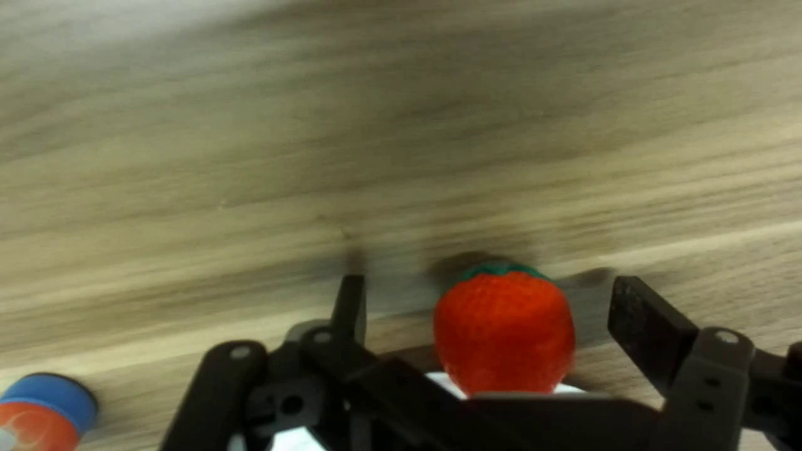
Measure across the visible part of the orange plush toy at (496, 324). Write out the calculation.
Real span ≈ 4.4 cm
Endpoints: (433, 326), (572, 322)
Apparent span = √((572 − 433)² + (326 − 322)²) = 139 px
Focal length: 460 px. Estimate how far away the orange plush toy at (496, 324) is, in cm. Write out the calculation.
Distance = focal length × real span / apparent span = 460 × 4.4 / 139 = 14.6 cm
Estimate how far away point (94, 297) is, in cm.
16.4
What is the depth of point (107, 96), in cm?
13.1
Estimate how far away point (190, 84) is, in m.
0.131
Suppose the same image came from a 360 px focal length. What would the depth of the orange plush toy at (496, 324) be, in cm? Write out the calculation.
Distance = focal length × real span / apparent span = 360 × 4.4 / 139 = 11.4 cm
